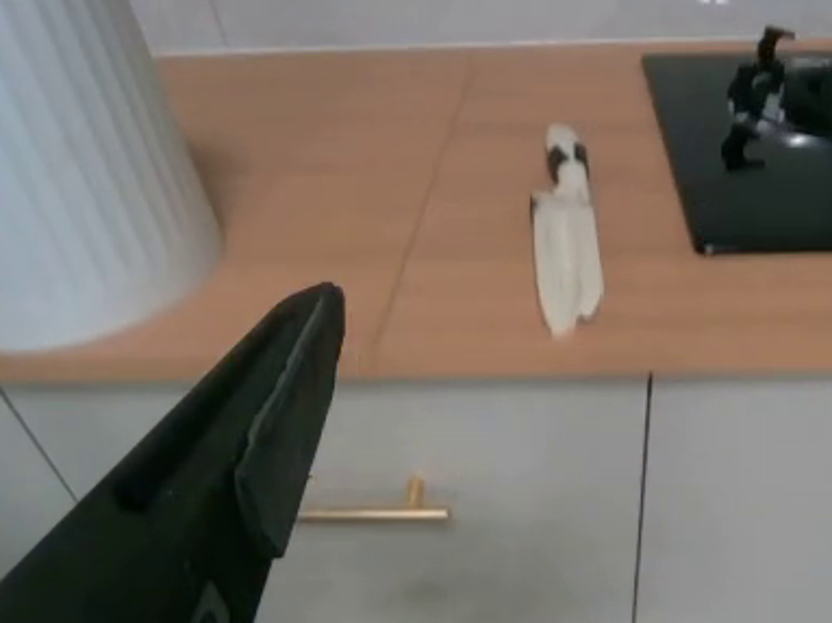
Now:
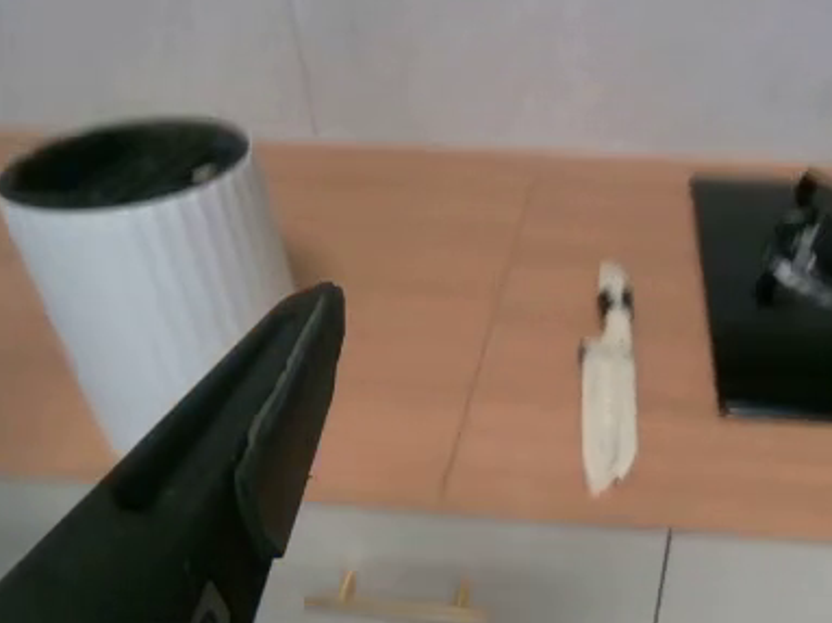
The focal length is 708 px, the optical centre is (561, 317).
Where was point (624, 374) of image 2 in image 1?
[583, 221]
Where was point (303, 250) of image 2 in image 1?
[207, 148]
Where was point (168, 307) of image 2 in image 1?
out of view
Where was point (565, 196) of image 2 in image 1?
[506, 79]
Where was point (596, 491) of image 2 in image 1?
[558, 330]
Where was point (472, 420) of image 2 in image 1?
[408, 279]
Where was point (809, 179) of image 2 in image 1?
[771, 31]
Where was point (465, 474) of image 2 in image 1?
[401, 331]
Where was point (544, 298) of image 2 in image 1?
[487, 165]
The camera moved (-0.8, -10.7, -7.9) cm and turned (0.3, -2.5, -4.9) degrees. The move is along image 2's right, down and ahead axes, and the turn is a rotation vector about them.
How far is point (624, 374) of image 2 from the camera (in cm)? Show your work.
In image 1: (583, 221)
Lens distortion: small
With the camera's turn undone = (583, 221) rotated by (-0.3, 2.5, 4.9) degrees = (622, 228)
Shift in y = 228 - 374 = -146 px
Pixels from centre = 228 - 317 = -89 px
Depth = (focal length × move down - pixels from centre × move ahead) / shift = (708 × (-10.7) - (-89) × (-7.9)) / (-146) = (-7575.6 - 703.1) / (-146) = -8278.7 / (-146) = 56.7 cm
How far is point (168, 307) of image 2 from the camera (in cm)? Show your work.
In image 1: out of view, so can't triangulate
Depth by eye ≈ 42.1 cm
